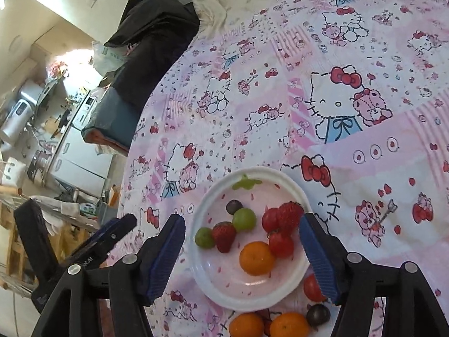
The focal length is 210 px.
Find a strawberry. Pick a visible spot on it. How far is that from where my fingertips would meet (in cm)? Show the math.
Where the fingertips would meet: at (243, 220), depth: about 12.9 cm
Strawberry: at (222, 232), depth: about 27.8 cm
Ahead = object depth - fingertip depth = 27.8 - 12.9 = 14.9 cm
Right of the fingertips: about -2.7 cm
Down from the fingertips: about 5.9 cm
Total distance = sqrt(ahead^2 + right^2 + down^2) = sqrt(14.9^2 + (-2.7)^2 + 5.9^2) = 16.3 cm
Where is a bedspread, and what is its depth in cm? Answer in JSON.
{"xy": [381, 76], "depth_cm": 22.9}
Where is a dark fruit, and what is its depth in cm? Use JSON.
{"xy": [318, 315], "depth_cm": 16.5}
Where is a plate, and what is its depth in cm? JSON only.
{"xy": [219, 275], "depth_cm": 27.5}
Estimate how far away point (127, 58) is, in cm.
69.0
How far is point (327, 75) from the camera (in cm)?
29.1
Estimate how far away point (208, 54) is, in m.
0.63
